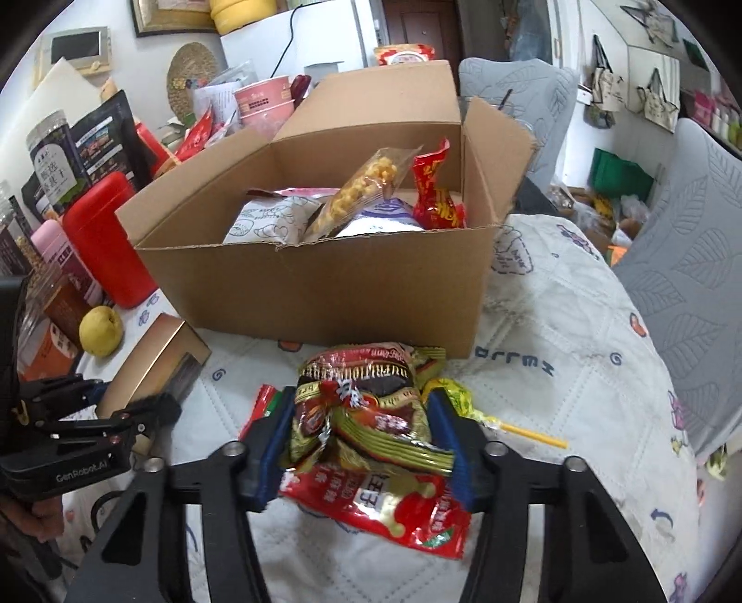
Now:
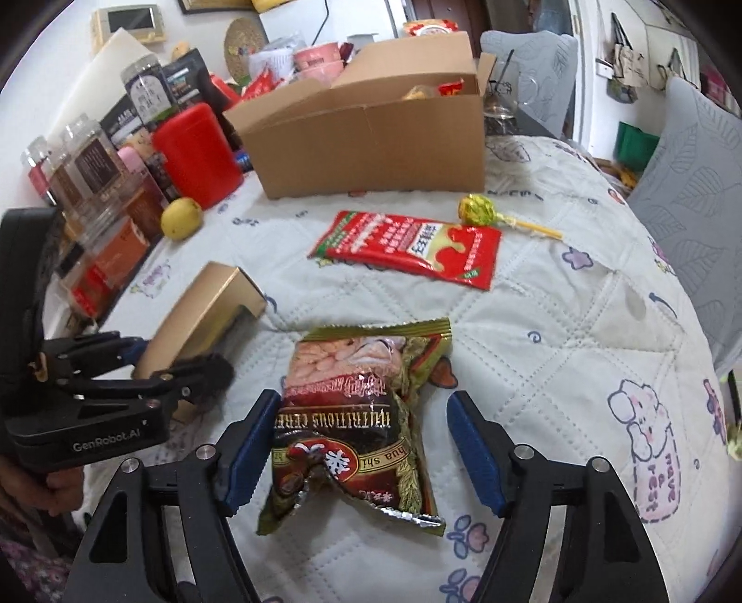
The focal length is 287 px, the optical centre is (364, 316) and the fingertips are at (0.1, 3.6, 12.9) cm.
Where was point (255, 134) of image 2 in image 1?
[148, 252]
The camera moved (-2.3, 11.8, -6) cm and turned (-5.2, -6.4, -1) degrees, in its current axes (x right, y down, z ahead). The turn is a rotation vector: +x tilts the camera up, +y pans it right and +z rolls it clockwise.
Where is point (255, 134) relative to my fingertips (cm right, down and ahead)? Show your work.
Same point in image 1: (148, 252)
Lens distortion: too large to triangulate
Estimated depth ~ 22.4 cm
Right of the camera ~ -10.7 cm
Down from the camera ~ -17.8 cm
From the fingertips = (right, down, depth) - fingertips = (-10.7, -17.8, 22.4) - (0.1, 3.6, 12.9) = (-10.8, -21.4, 9.5) cm
Between the fingers? no
